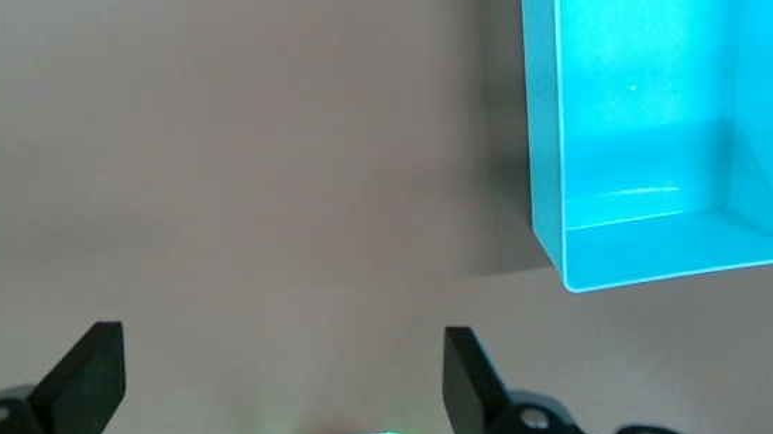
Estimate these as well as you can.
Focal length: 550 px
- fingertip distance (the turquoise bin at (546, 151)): 44 cm.
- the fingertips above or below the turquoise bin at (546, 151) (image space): Below.
